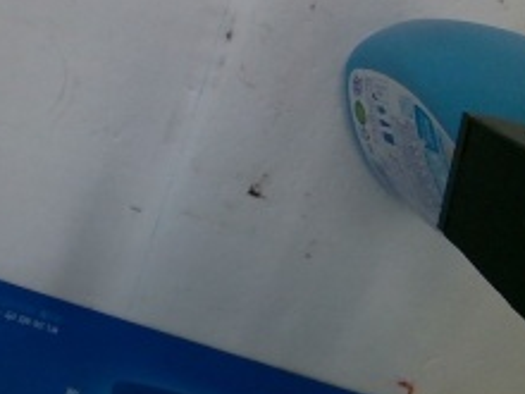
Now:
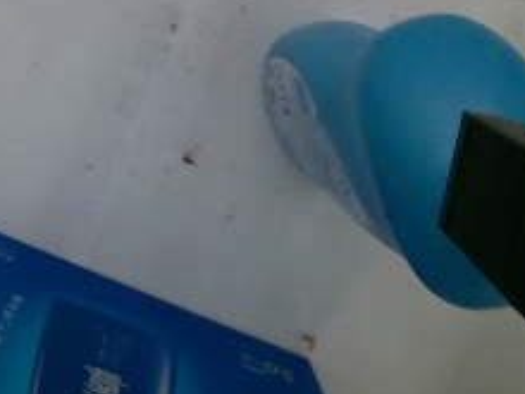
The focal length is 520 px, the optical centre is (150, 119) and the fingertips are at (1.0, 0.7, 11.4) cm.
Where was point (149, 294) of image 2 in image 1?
[215, 348]
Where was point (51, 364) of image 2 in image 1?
out of view
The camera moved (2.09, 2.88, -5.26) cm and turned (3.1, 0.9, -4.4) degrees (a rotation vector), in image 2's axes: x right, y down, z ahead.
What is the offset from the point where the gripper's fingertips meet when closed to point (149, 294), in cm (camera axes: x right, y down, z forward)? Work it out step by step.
Same point in image 1: (215, 348)
Lens distortion: small
Without the rotation = (215, 348) rotated by (-3.1, -0.9, 4.4) degrees = (189, 386)
Shift in y = 386 - 294 = 92 px
Pixels from centre = 386 - 119 = 267 px
Depth = (focal length · move down - pixels from centre · move ahead) / shift = (520 · 2.88 - 267 · (-5.26)) / 92 = (1497.6 - (-1404.42)) / 92 = 2902.02 / 92 = 31.5 cm
Right of the camera = (x - centre x) · depth / focal length = (149 - 150) · 31.5 / 520 = -0.1 cm
Down from the camera = (y - centre y) · depth / focal length = (294 - 119) · 31.5 / 520 = 10.6 cm
From the fingertips = (right, down, depth) - fingertips = (-0.1, 10.6, 31.5) - (1.0, 0.7, 11.4) = (-1.1, 9.9, 20.1) cm
Between the fingers? no
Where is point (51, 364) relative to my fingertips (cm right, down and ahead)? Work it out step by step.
Same point in image 1: out of view, so can't triangulate
Depth by eye ≈ 21.5 cm
Right of the camera = (x - centre x) · depth / focal length = (51 - 150) · 21.5 / 520 = -4.1 cm
Down from the camera = (y - centre y) · depth / focal length = (364 - 119) · 21.5 / 520 = 10.1 cm
From the fingertips = (right, down, depth) - fingertips = (-4.1, 10.1, 21.5) - (1.0, 0.7, 11.4) = (-5.1, 9.4, 10.1) cm
Between the fingers? no
